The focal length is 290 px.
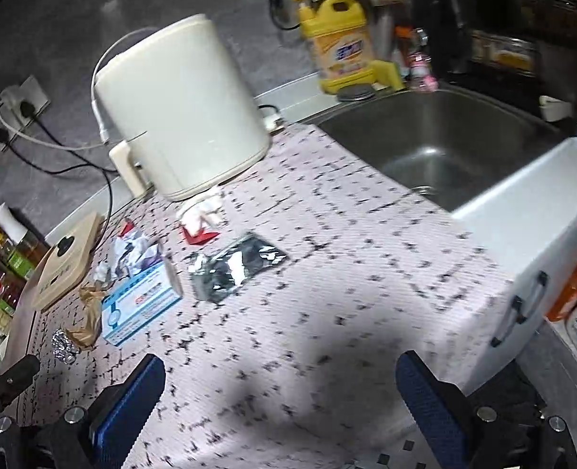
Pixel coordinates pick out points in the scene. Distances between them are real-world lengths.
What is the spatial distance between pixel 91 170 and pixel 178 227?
35.3 centimetres

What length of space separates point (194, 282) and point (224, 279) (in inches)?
1.63

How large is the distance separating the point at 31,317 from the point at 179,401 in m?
0.49

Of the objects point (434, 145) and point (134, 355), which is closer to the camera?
point (134, 355)

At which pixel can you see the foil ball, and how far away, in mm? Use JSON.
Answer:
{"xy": [64, 346], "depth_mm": 279}

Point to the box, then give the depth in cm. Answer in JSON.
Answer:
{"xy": [139, 304], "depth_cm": 28.2}

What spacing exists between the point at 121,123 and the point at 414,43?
0.50m

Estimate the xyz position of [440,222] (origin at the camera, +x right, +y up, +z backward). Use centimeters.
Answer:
(14.3, 1.5, -24.8)

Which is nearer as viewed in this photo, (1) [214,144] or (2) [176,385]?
(2) [176,385]

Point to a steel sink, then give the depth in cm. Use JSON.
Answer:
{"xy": [446, 144], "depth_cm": 54.6}

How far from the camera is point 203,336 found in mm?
254

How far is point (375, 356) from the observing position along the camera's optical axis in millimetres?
190

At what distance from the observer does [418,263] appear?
22.8cm

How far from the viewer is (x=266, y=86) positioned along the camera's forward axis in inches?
24.15

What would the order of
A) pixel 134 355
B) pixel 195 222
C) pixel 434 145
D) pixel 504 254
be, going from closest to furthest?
pixel 504 254, pixel 134 355, pixel 195 222, pixel 434 145

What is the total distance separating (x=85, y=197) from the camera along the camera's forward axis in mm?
580

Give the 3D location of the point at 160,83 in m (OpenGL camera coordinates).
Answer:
(-0.168, 0.210, -0.330)

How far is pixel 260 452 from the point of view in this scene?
187mm

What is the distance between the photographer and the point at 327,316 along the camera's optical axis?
0.23 meters

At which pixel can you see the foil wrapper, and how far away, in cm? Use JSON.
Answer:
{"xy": [234, 266], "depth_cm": 30.6}

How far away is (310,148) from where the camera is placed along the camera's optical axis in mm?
429
